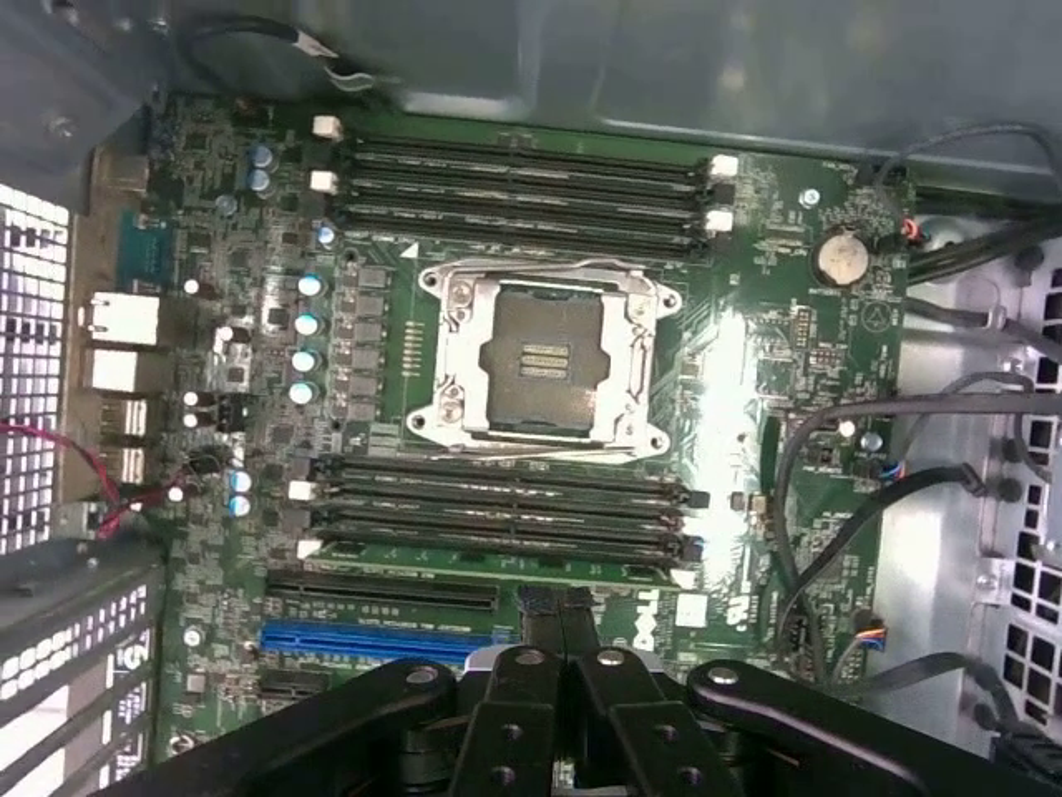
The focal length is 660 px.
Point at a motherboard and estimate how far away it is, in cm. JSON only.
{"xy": [488, 361], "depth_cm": 25.4}
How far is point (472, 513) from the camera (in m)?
0.259
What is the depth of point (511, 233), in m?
0.254
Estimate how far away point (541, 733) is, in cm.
8.3
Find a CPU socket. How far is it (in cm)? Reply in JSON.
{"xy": [543, 356], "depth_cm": 25.5}
